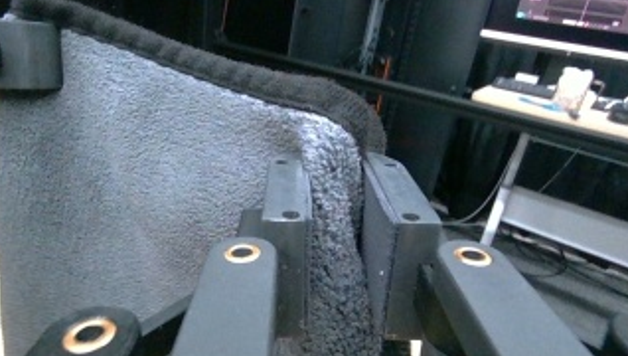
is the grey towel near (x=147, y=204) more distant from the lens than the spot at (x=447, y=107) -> No.
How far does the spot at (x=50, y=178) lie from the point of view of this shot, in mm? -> Approximately 160mm.
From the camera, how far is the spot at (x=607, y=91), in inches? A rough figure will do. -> It's roughly 57in from the lens.
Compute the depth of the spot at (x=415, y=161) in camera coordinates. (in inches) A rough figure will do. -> Estimated at 70in.
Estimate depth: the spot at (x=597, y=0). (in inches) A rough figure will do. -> The camera is 52in from the spot at (x=597, y=0).
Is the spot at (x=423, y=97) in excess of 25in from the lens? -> Yes.
